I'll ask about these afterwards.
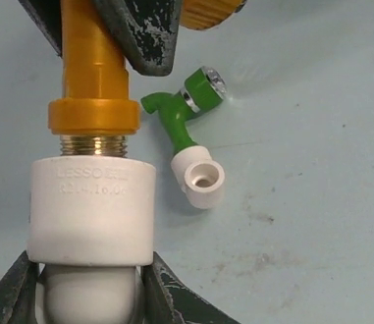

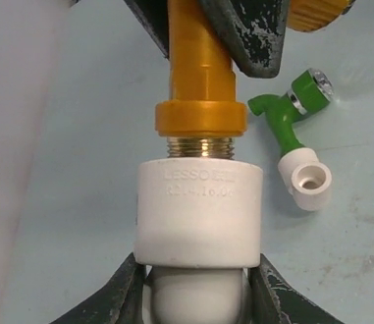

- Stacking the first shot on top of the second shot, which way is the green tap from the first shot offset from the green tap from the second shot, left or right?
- Left
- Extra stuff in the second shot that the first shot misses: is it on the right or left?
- Left
